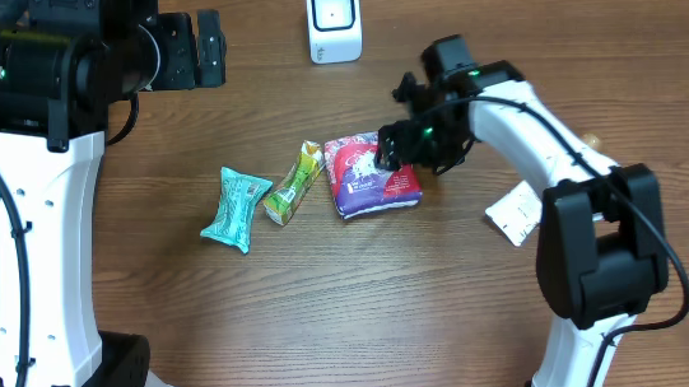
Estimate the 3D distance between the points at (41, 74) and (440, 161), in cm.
58.9
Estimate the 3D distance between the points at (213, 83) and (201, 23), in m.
0.054
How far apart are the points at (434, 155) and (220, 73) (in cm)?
37.9
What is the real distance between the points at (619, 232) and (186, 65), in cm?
42.3
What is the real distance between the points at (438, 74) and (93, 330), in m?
0.521
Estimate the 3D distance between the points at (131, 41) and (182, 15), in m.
0.069
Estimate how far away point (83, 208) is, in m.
0.393
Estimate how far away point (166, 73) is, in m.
0.519
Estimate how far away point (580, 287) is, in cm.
49.0
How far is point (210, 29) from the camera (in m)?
0.529
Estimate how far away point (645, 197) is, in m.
0.481
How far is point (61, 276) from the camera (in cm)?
37.8
